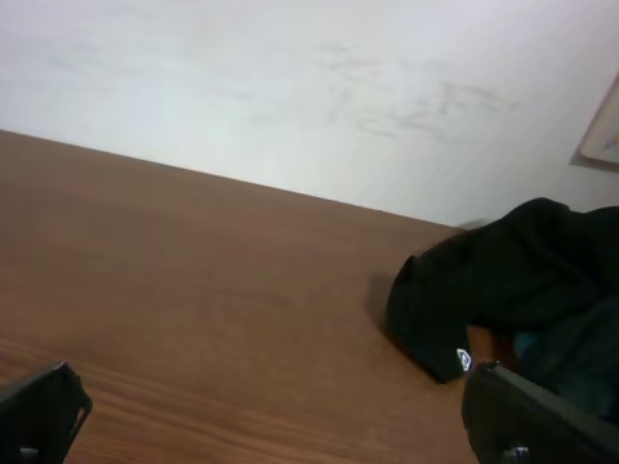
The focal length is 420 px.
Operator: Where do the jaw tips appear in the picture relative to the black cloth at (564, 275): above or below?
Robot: In the picture, the jaw tips are below the black cloth at (564, 275).
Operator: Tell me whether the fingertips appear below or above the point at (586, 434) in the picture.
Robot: The fingertips appear above the point at (586, 434) in the picture.
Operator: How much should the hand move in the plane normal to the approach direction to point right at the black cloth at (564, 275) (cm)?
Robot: It's 27.4 centimeters to the right and 12.8 centimeters down.
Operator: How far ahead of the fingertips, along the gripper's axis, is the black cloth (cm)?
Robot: It's 26.7 centimeters.
